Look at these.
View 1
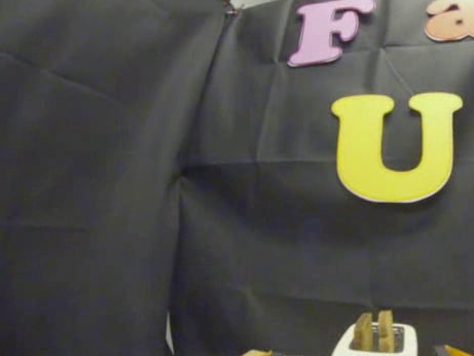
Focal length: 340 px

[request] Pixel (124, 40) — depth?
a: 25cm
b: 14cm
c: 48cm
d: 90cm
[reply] d
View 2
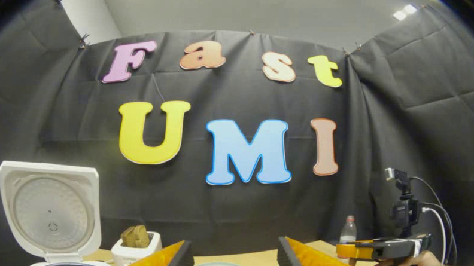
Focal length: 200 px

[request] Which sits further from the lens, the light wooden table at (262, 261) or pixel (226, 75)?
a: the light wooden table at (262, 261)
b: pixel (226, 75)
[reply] b
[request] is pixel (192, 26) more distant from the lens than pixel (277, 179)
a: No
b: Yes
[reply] b
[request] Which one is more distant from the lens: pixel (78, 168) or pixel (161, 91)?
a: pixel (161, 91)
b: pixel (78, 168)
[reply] a
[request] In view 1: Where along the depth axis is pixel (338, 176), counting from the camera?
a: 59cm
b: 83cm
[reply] b
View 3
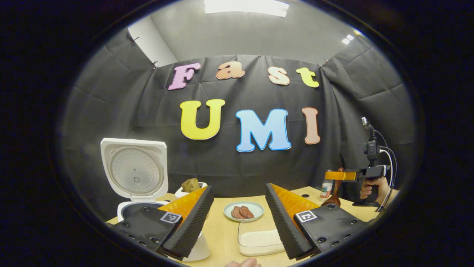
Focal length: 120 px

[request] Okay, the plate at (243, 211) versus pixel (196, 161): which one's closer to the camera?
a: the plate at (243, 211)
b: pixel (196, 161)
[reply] a
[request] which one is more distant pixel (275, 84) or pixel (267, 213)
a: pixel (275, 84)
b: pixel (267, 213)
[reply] a
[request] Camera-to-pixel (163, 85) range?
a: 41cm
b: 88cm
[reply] b
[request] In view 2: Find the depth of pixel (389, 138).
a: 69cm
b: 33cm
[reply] a
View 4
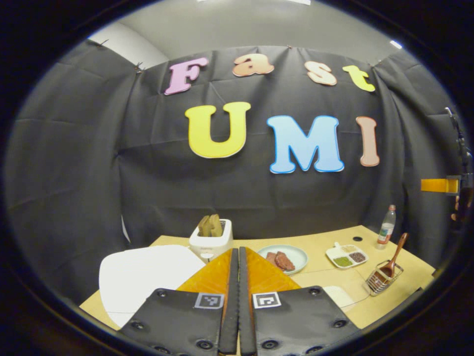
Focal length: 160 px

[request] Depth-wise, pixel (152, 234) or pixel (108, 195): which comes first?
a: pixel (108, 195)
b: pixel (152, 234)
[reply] a
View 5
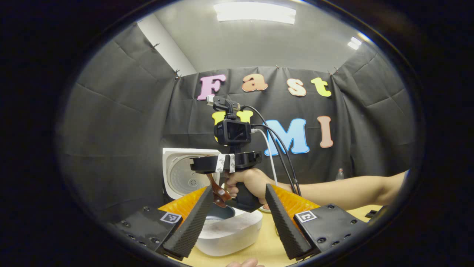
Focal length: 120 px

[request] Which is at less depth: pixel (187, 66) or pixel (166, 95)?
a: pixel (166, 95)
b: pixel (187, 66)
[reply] a
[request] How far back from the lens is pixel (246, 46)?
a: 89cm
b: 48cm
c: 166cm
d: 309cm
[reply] c
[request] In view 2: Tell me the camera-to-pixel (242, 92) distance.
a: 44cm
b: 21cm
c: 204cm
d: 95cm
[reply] d
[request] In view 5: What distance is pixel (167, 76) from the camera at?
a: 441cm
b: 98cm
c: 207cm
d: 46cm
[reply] b
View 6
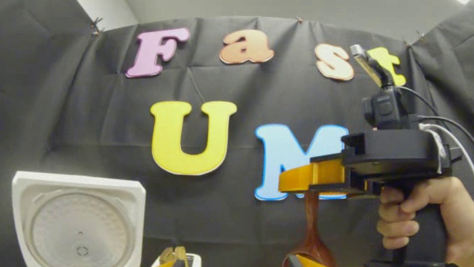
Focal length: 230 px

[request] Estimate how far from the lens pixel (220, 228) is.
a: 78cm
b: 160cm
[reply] a
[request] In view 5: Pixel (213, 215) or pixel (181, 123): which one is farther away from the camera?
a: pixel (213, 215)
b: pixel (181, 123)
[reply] b
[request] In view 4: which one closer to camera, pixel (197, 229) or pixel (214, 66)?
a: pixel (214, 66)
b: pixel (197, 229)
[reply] b
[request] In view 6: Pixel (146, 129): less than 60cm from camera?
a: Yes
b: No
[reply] b
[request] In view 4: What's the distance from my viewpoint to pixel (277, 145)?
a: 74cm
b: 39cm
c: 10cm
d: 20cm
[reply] a
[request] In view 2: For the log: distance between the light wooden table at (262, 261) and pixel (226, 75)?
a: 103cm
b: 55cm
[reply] a
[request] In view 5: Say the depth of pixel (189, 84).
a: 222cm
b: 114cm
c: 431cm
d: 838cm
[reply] b
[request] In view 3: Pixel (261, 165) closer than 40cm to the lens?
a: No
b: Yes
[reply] a
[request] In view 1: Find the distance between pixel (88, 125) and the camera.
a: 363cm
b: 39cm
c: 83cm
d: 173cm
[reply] c
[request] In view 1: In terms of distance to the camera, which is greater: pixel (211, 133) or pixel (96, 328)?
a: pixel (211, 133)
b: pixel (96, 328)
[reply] a
